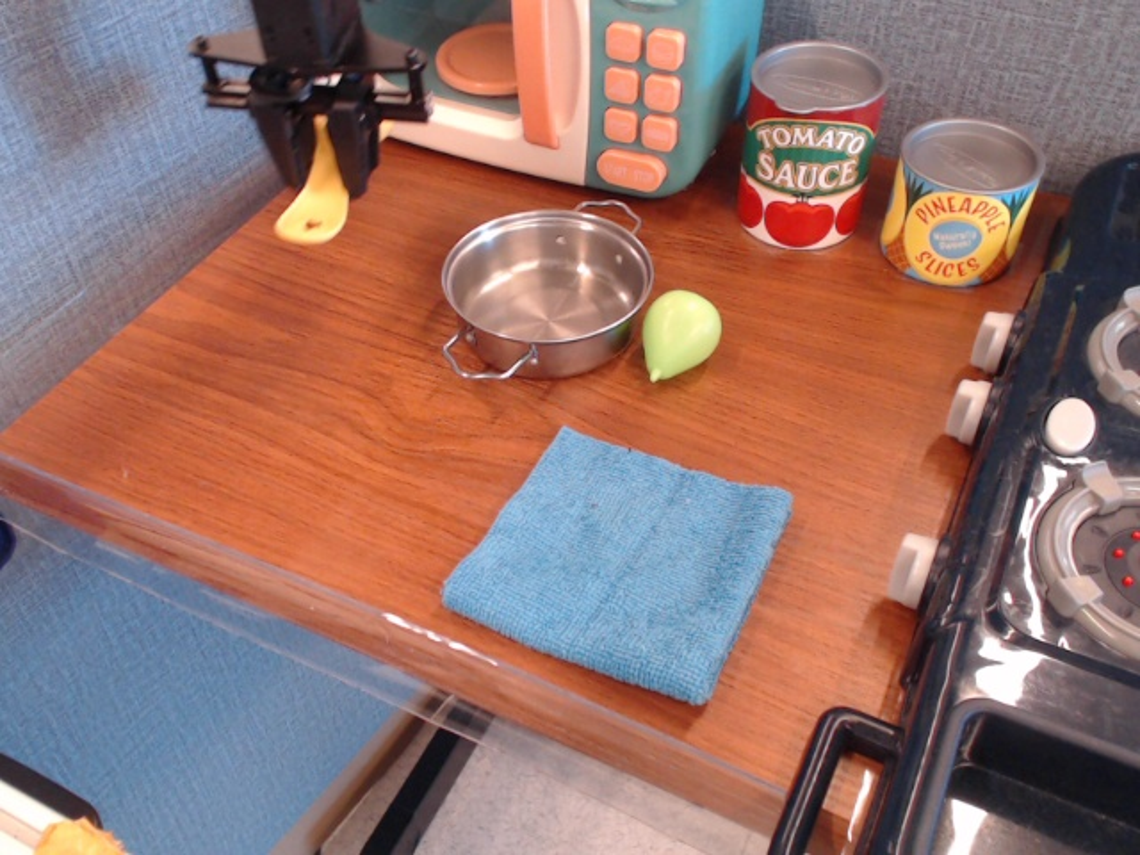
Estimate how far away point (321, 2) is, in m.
0.432
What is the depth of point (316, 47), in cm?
44.2
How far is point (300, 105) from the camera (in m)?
0.473
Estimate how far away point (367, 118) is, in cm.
46.8
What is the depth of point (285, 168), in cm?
49.1
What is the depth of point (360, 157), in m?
0.479
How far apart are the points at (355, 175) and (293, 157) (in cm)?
2.9
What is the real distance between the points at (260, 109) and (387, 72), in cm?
6.0
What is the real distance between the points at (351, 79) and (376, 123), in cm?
2.4
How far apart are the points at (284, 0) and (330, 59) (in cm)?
3.0
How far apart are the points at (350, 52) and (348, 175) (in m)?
0.055
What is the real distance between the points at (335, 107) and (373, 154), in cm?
4.5
